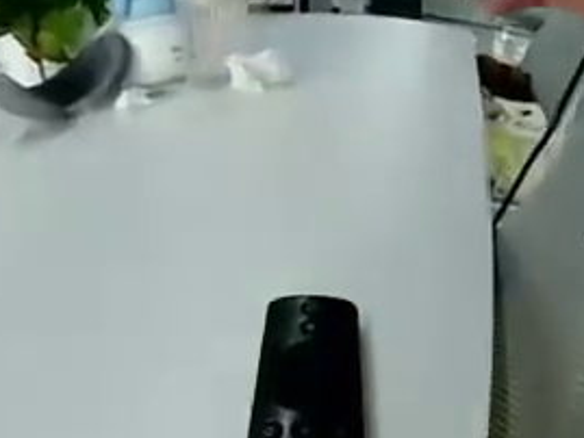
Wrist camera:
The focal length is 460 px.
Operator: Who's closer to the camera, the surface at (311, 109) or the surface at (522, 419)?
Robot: The surface at (522, 419)
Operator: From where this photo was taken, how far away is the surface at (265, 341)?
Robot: Approx. 14.7 cm
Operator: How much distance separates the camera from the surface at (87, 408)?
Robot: Approx. 15.5 cm
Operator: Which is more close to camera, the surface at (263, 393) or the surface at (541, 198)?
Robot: The surface at (263, 393)
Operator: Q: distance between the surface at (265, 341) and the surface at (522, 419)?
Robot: Approx. 11.0 cm
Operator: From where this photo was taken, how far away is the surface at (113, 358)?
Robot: Approx. 17.7 cm
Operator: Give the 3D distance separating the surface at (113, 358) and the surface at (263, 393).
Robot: Approx. 8.4 cm
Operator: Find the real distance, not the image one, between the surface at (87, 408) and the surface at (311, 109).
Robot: Approx. 35.2 cm
